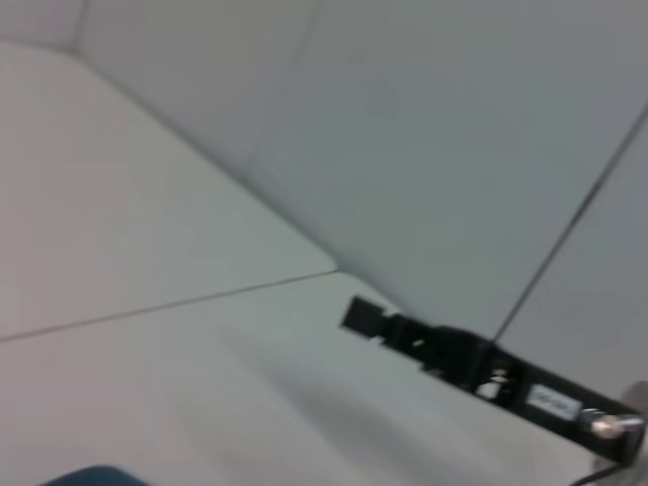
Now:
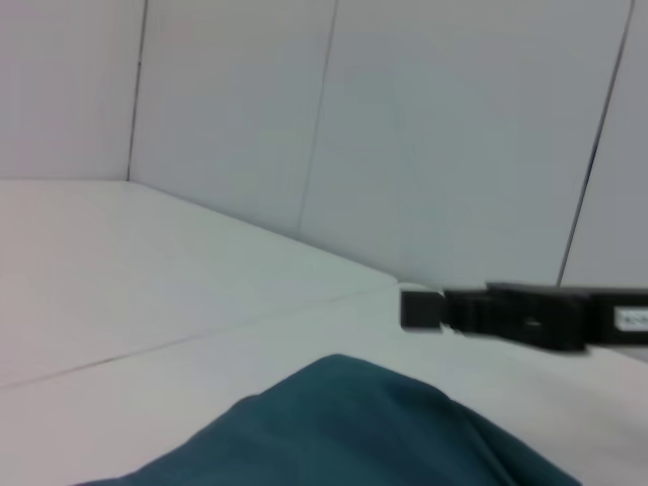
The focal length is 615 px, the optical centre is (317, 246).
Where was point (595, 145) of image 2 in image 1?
[598, 184]
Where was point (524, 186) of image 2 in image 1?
[504, 205]
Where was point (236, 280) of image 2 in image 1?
[141, 238]
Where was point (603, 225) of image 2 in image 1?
[577, 276]
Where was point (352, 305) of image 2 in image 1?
[271, 299]
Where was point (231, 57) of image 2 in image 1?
out of view
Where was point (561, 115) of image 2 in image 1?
[571, 137]
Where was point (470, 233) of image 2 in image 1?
[429, 237]
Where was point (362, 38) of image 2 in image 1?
out of view
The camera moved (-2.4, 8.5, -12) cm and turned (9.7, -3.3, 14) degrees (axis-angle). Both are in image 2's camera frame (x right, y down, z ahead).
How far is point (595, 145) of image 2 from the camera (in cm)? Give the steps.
Match in image 1: (598, 184)
Lens distortion: small
With the camera's turn undone = (598, 184) rotated by (-9.7, 3.3, -14) degrees = (627, 216)
Disparity in y = 216 - 145 = 71 px
Pixels from centre = 216 - 246 = -30 px
Depth = (focal length * move down - pixels from centre * move ahead) / disparity = (615 * 8.5 - (-30) * (-12)) / 71 = (5227.5 - 360) / 71 = 4867.5 / 71 = 68.6 cm
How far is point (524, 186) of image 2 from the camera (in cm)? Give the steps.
Match in image 1: (504, 205)
Lens distortion: small
With the camera's turn undone = (504, 205) rotated by (-9.7, 3.3, -14) degrees = (539, 259)
Disparity in y = 259 - 186 = 73 px
Pixels from centre = 259 - 246 = 13 px
Depth = (focal length * move down - pixels from centre * move ahead) / disparity = (615 * 8.5 - 13 * (-12)) / 73 = (5227.5 - (-156)) / 73 = 5383.5 / 73 = 73.7 cm
